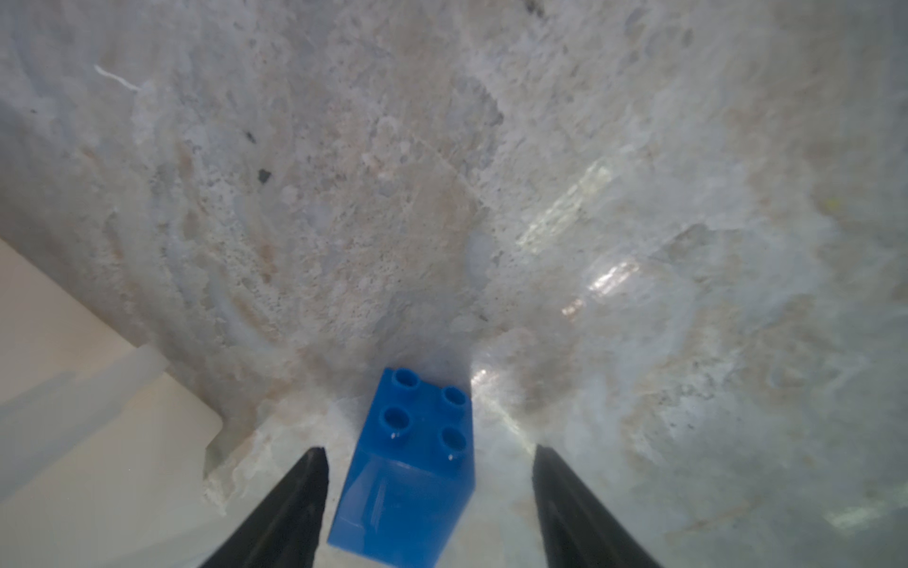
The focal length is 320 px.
Say the depth of the blue four-stud brick at 407,472. Use inches. Digits only.
3.2
how far is the blue four-stud brick at 407,472 off the gripper centerline, left or right? Use inches.
left: 0.3
